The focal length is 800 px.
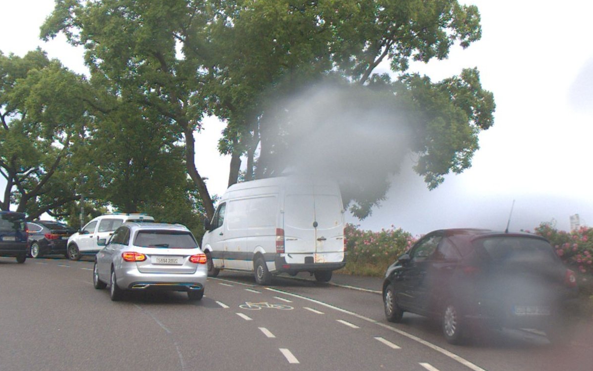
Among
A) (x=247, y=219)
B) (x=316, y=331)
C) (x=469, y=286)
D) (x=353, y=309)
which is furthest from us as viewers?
(x=247, y=219)

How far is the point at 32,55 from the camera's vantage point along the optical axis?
136ft

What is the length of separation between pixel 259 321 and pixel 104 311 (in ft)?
9.56

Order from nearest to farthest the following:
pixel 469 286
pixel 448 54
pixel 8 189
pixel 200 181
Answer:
pixel 469 286 → pixel 448 54 → pixel 200 181 → pixel 8 189

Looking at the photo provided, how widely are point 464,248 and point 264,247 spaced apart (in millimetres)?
9726

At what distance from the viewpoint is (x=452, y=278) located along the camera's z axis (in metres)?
10.3

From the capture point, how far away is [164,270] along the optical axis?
46.5 ft

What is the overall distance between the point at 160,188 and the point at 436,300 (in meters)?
28.0

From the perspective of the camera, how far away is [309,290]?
1778 centimetres

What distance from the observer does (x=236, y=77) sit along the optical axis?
25861 mm

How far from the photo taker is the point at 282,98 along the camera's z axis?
28.2 meters

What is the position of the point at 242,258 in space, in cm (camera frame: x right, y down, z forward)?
(-146, 186, 2128)

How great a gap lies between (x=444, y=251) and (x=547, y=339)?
5.81ft

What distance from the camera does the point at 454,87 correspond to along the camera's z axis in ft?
103

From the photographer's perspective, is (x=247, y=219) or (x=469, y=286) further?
(x=247, y=219)

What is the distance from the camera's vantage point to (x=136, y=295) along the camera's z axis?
1416 cm

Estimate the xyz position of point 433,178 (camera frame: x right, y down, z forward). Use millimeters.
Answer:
(6063, -284, 35532)

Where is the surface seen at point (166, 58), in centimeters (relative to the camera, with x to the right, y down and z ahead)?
(-558, -519, 3407)

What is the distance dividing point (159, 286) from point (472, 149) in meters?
15.9

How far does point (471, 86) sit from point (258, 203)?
533 inches

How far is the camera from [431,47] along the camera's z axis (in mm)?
31217

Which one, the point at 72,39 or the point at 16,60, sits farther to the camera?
the point at 16,60

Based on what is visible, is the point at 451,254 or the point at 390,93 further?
the point at 390,93
